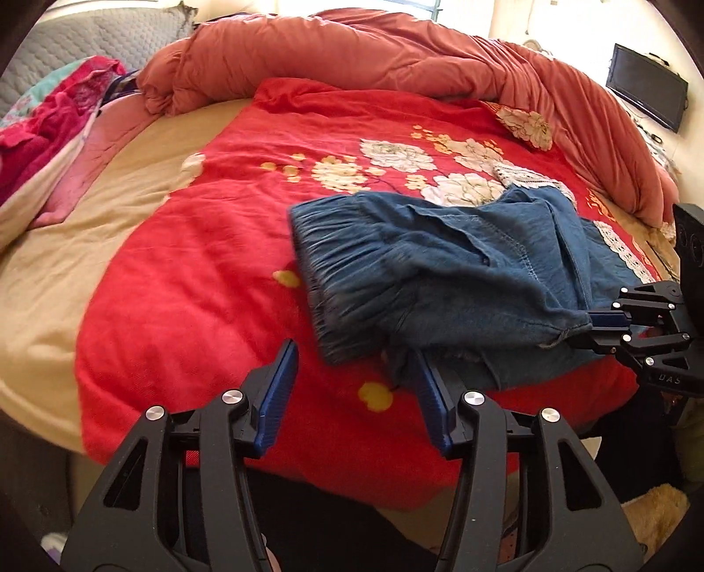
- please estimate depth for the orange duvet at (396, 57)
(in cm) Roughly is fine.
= 48
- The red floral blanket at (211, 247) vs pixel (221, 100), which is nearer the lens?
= red floral blanket at (211, 247)
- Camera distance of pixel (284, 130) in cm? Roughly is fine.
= 36
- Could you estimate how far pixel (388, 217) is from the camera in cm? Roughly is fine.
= 15
